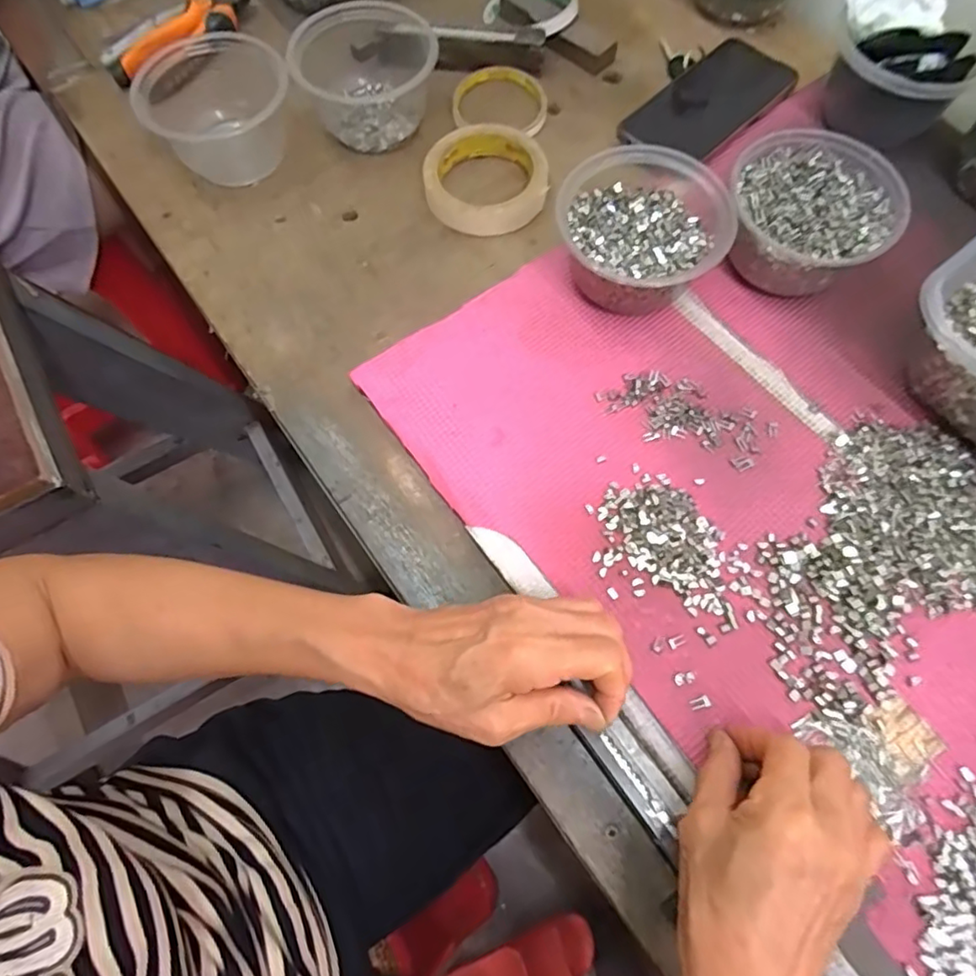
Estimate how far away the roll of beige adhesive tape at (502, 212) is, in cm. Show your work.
Endpoints: (422, 179), (549, 179)
Real size: about 10.2 cm
Size in the image = 549 - 422 = 127 px
Focal length: about 600 px
Distance from the camera = focal length * real size / size in the image = 600 * 10.2 / 127 = 48.2 cm
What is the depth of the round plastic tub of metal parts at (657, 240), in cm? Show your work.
Endpoints: (557, 227), (737, 227)
Real size: about 12.8 cm
Size in the image = 737 - 557 = 180 px
Distance from the camera = focal length * real size / size in the image = 600 * 12.8 / 180 = 42.7 cm
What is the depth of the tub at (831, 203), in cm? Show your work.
Endpoints: (736, 208), (911, 208)
Real size: about 12.5 cm
Size in the image = 911 - 736 = 175 px
Distance from the camera = focal length * real size / size in the image = 600 * 12.5 / 175 = 42.9 cm
